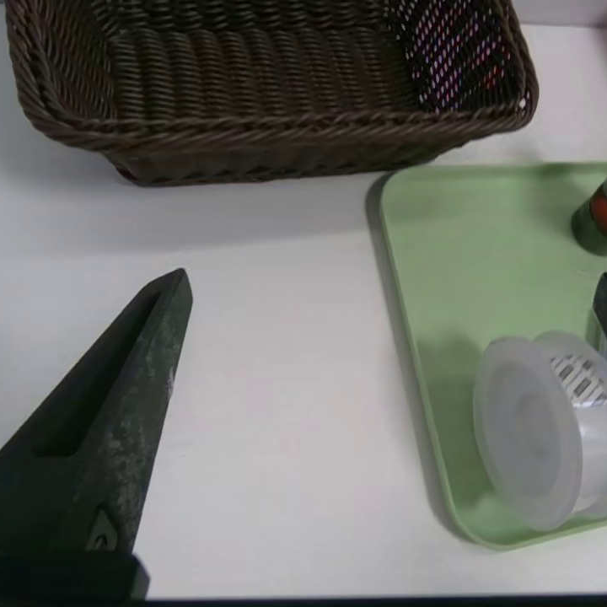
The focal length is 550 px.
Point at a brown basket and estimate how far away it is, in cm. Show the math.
Position in the image: (270, 136)
Edge pixels: (18, 93), (538, 93)
Apparent size = 538 − 18 = 520 px
Real size ≈ 29.3 cm
Distance from the camera = focal length × real size / apparent size = 550 × 29.3 / 520 = 31.0 cm
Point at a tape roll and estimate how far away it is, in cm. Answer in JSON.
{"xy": [556, 426], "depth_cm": 27.1}
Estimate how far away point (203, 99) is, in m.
0.401
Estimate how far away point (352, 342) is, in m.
0.363
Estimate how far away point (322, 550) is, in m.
0.312
